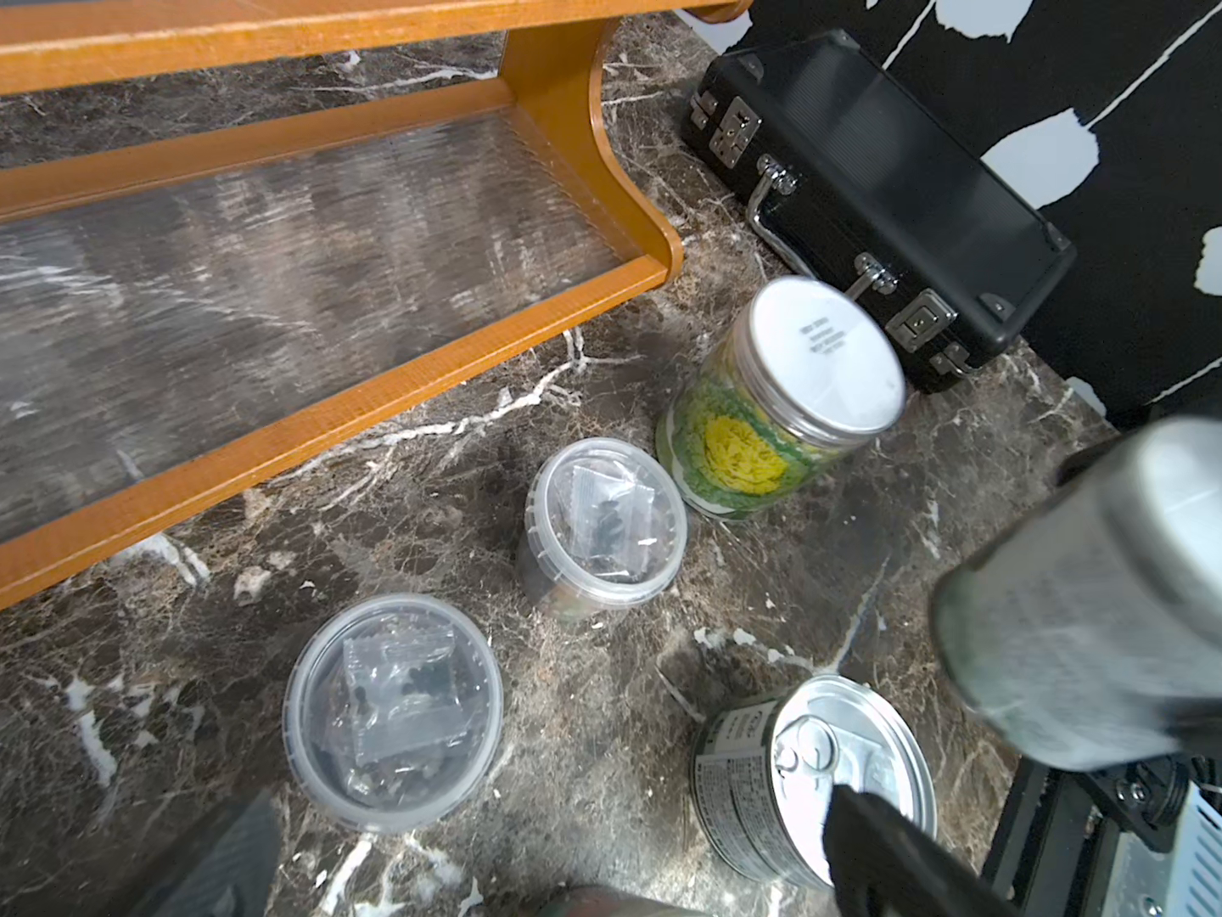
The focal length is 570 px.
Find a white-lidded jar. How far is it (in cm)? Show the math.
Location: (603, 521)
Edge pixels: (524, 517), (685, 544)
Size in pixels = sqrt((685 - 524)^2 + (544 - 517)^2) = 163 px
Physical size ≈ 6.9 cm
Depth = focal length * physical size / size in pixels = 570 * 6.9 / 163 = 24.1 cm
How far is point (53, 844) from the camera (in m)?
0.19
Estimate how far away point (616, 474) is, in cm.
24.9
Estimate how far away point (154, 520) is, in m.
0.23
